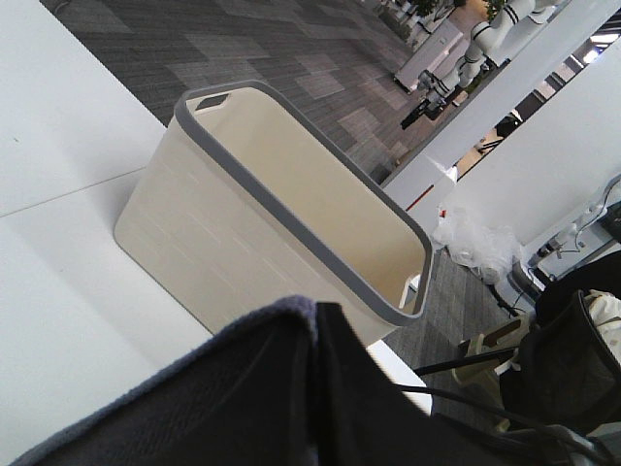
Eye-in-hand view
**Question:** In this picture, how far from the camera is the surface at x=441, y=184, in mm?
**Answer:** about 2079 mm

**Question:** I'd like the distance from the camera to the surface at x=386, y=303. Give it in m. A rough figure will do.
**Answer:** about 0.49 m

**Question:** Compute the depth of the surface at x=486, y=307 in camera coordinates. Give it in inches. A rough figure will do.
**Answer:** about 127 in

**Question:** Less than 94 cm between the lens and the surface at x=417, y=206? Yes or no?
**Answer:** no

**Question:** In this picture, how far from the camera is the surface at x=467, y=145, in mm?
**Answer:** about 2108 mm

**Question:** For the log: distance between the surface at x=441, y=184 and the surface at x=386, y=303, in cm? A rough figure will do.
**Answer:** about 167 cm

